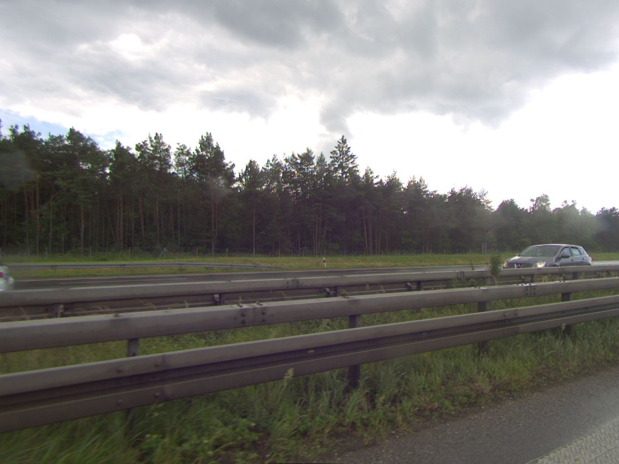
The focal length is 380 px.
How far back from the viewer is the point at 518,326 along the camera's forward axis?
17.3 feet

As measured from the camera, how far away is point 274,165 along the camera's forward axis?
58824mm

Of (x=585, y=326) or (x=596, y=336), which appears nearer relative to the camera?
(x=596, y=336)

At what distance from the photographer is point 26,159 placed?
4018 centimetres

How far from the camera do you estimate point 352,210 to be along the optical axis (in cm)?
6066

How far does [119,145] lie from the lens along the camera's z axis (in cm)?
4082

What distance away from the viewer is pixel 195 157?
156 ft

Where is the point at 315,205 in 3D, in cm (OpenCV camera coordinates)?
(85, -355, 5322)

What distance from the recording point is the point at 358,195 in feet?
198

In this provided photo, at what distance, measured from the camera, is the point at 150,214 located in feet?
171

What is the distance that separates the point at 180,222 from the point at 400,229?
3653cm

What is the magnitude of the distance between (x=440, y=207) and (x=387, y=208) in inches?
558

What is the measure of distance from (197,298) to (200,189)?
46.8 metres

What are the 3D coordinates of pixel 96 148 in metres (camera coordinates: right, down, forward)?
(-23.55, -8.85, 41.90)

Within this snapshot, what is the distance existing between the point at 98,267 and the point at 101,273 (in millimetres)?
86

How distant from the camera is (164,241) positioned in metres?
47.3

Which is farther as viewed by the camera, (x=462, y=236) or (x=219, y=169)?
(x=462, y=236)

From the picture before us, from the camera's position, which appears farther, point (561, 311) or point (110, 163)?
point (110, 163)

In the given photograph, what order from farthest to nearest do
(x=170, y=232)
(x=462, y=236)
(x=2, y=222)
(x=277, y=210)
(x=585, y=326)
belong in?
1. (x=462, y=236)
2. (x=277, y=210)
3. (x=170, y=232)
4. (x=2, y=222)
5. (x=585, y=326)

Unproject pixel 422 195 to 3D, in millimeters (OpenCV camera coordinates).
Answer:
(20203, -6286, 68477)

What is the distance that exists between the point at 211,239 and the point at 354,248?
22188mm

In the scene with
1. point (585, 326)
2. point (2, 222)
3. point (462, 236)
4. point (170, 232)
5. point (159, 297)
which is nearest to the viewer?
point (159, 297)

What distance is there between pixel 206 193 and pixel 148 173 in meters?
7.90
